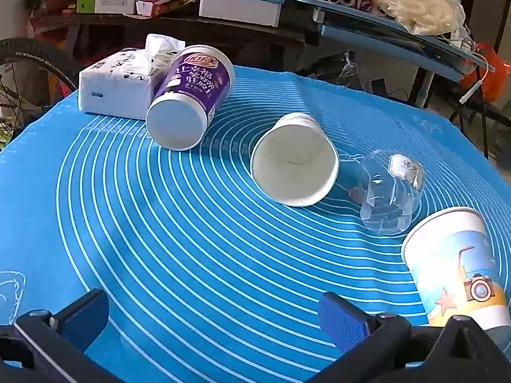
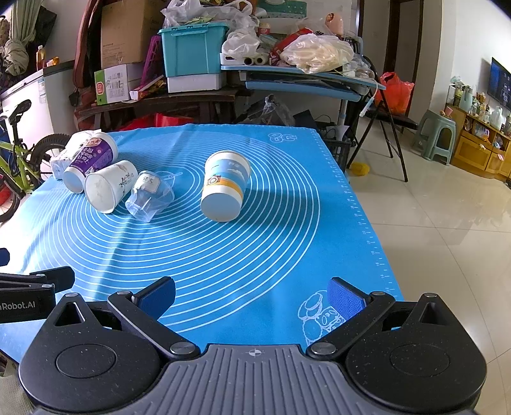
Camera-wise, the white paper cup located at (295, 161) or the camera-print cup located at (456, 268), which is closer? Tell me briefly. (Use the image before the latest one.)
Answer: The nearer one is the camera-print cup.
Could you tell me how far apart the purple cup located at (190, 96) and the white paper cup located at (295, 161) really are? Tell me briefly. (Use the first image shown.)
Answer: Just about 10.6 centimetres.
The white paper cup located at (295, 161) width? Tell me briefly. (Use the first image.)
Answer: Something like 6.5 centimetres.
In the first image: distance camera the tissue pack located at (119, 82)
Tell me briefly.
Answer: About 32.1 centimetres from the camera.
